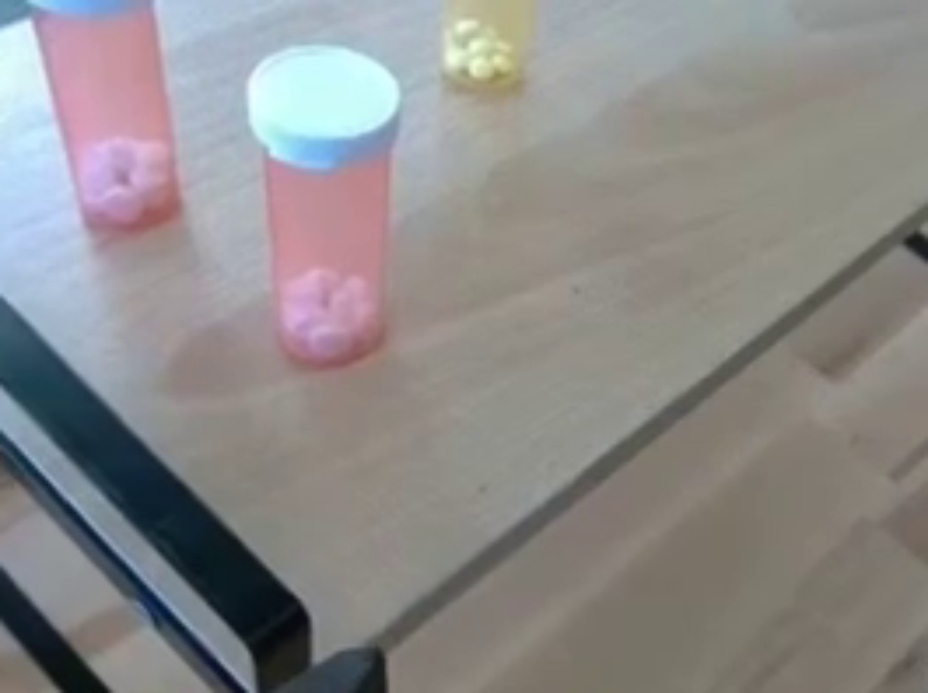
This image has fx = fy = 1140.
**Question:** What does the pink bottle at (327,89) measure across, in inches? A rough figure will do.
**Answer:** 1

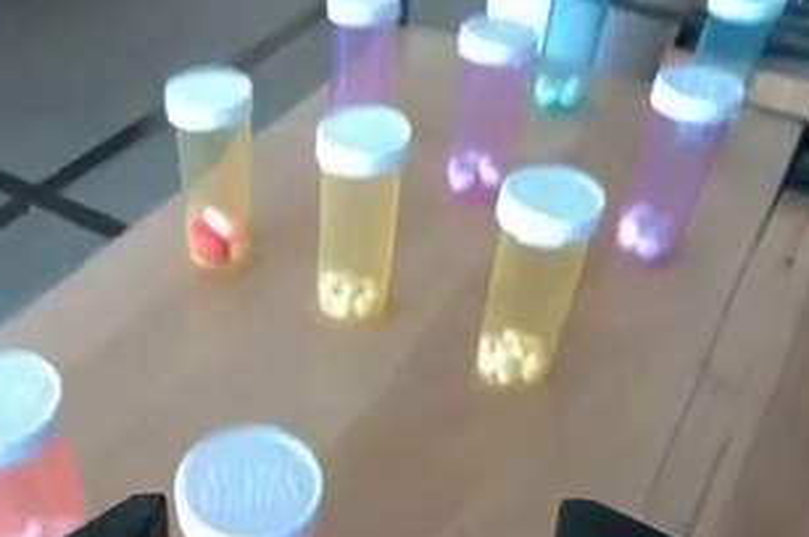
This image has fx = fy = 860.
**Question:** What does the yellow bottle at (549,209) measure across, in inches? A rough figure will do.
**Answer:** 1

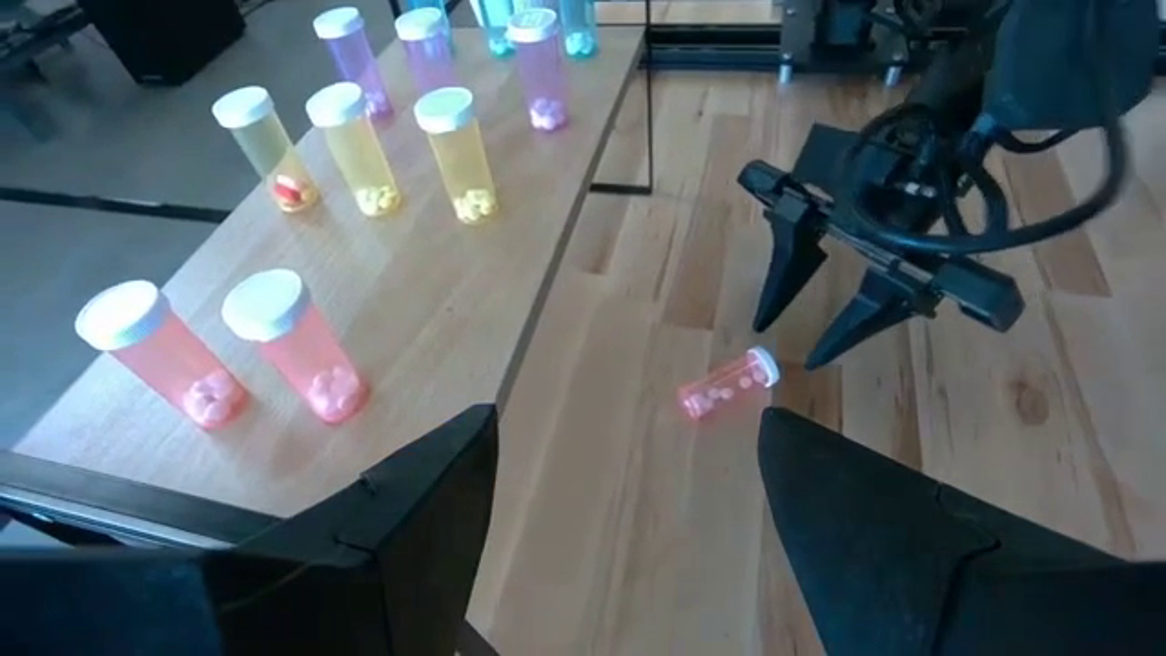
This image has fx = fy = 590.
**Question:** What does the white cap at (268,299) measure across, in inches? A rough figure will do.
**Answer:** 1

